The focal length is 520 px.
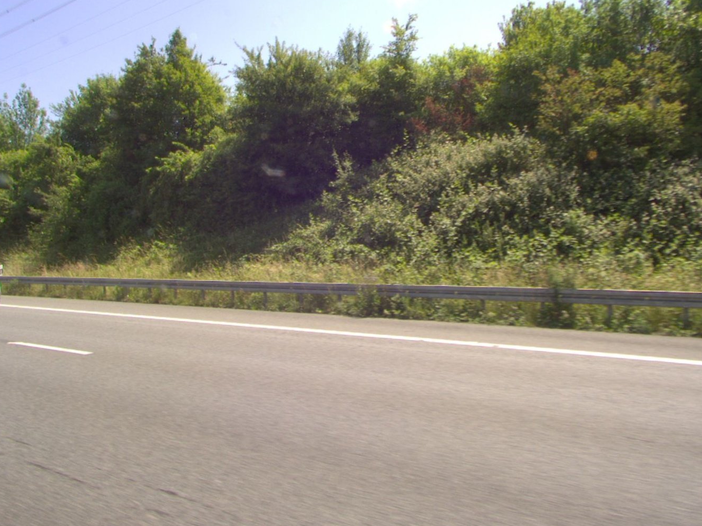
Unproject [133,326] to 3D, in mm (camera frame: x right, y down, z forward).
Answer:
(-4874, 1354, 11316)

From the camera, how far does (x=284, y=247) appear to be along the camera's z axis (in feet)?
66.1

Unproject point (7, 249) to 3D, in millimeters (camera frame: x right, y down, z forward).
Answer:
(-20408, -787, 29564)

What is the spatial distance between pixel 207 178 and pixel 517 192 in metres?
16.2

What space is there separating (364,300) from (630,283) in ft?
20.4

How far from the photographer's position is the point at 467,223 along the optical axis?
16.7m

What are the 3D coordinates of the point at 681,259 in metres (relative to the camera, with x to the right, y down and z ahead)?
(7.90, -0.09, 12.90)

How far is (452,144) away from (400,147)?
479 cm

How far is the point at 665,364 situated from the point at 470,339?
9.97ft

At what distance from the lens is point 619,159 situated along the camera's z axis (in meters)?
16.4

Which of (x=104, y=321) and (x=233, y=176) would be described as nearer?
(x=104, y=321)

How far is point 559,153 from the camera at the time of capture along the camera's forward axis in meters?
17.5

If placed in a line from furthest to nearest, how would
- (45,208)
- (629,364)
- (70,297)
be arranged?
(45,208), (70,297), (629,364)

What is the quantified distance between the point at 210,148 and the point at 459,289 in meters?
17.6

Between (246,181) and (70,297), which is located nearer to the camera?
(70,297)

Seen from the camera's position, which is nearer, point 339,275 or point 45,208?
point 339,275

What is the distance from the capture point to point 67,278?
2082 centimetres

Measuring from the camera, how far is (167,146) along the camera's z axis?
28.7 m

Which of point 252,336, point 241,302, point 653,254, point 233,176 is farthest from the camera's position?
point 233,176

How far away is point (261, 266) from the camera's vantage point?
18.8 metres

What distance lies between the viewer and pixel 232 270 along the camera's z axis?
2020cm

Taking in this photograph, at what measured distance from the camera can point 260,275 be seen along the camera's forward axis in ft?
51.5

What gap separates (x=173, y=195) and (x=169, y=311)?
1306cm
